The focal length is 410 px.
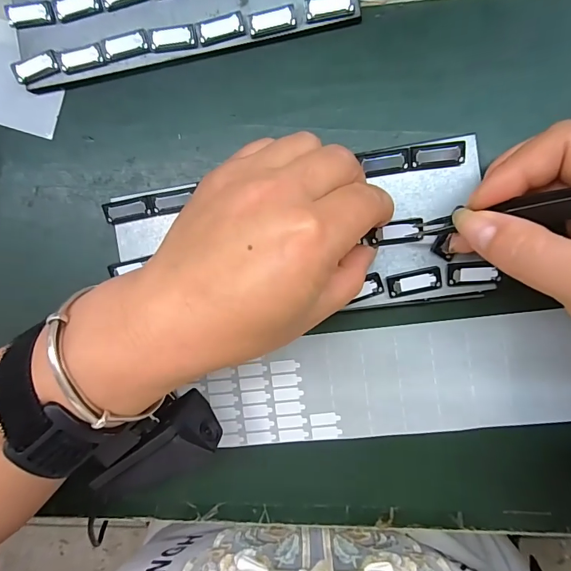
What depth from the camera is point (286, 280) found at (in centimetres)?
14.7

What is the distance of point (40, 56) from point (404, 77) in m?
0.208

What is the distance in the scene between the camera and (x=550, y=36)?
218mm

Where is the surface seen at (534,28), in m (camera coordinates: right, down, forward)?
(0.135, -0.140, 0.219)

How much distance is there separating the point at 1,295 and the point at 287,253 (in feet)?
0.727

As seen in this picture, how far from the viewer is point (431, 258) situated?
0.697 feet

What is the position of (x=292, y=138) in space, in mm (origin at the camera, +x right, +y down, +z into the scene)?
(3, -65, 179)

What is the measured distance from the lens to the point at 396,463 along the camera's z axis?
33.9cm

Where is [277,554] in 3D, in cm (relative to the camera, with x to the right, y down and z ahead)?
(-0.4, 14.4, 22.5)

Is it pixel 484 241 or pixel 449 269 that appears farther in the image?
pixel 449 269

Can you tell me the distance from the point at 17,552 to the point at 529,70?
1.492 meters

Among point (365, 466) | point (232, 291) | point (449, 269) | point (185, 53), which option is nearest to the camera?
point (232, 291)

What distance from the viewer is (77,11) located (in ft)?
0.759

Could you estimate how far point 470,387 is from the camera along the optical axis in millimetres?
232

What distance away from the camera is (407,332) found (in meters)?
0.233

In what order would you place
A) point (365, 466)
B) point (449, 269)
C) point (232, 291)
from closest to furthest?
point (232, 291)
point (449, 269)
point (365, 466)

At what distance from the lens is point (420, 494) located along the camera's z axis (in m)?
0.329

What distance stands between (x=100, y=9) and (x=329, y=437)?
0.281 meters

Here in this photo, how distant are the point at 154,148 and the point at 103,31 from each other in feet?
0.229

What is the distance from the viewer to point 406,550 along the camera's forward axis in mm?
227

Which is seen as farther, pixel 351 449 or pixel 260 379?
pixel 351 449

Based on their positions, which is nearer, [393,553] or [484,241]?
[484,241]

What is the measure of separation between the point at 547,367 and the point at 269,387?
0.150 meters
